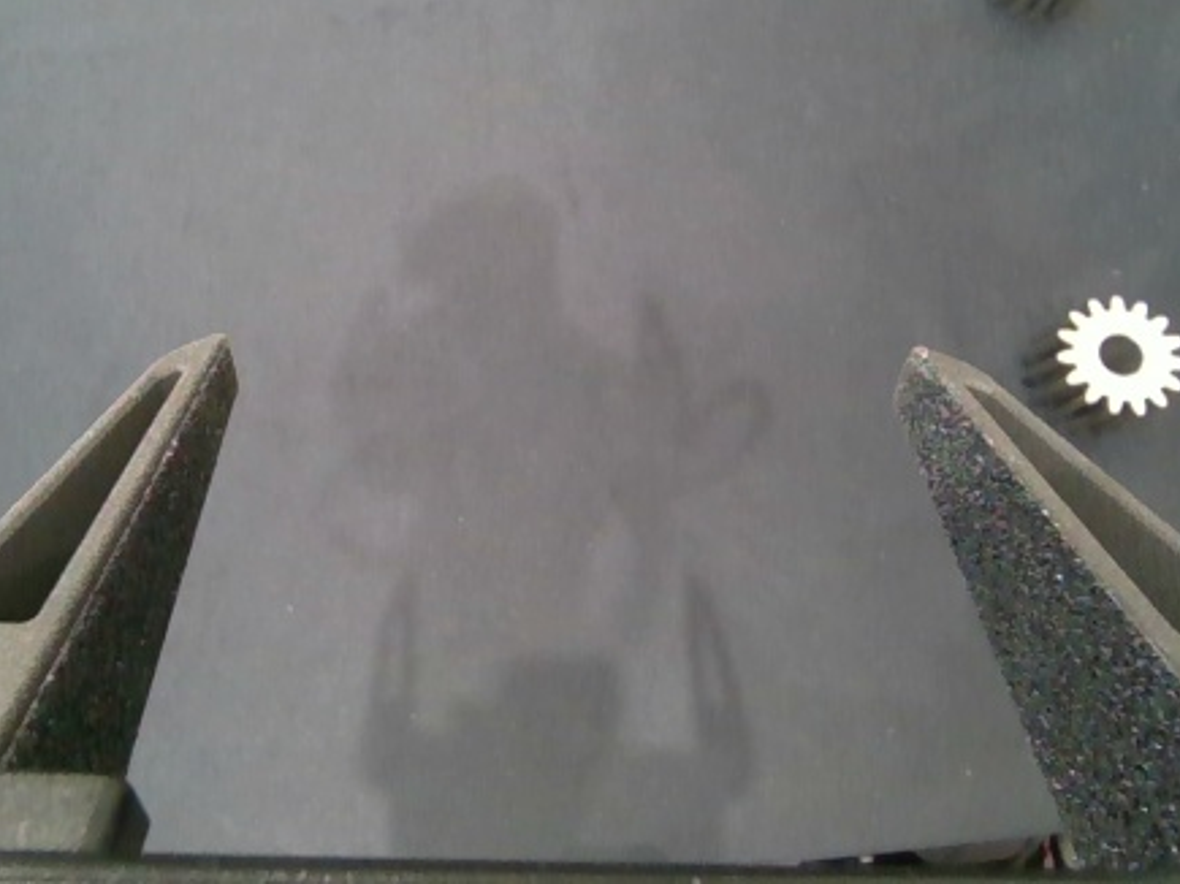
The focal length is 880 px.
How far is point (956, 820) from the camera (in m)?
0.29
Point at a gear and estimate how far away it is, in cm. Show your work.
Location: (1118, 356)
Opposite edges: (1097, 302), (1146, 411)
Size in the image = sqrt((1146 - 1097)**2 + (411 - 302)**2) = 120 px
Actual size ~ 4.0 cm
Depth = focal length * actual size / size in the image = 880 * 4.0 / 120 = 29.3 cm
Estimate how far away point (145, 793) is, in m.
0.31
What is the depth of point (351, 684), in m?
0.31
